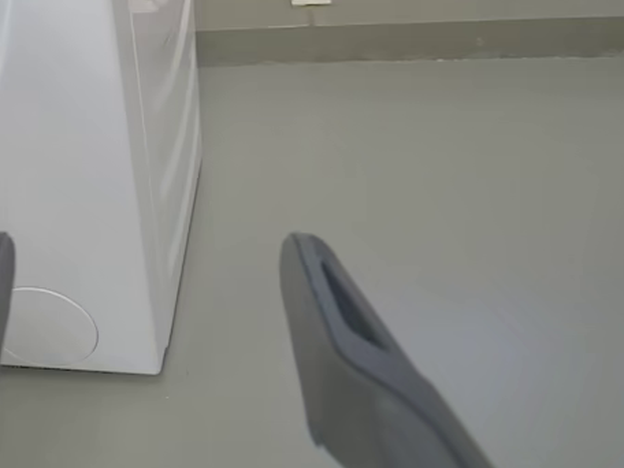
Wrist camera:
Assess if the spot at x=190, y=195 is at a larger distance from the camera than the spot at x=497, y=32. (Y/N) N
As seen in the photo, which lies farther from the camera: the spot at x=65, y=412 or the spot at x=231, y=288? spot at x=231, y=288
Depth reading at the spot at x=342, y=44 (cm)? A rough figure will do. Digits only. 119
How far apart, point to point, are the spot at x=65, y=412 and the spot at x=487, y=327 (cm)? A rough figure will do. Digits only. 40
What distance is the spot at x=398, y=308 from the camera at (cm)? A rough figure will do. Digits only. 73
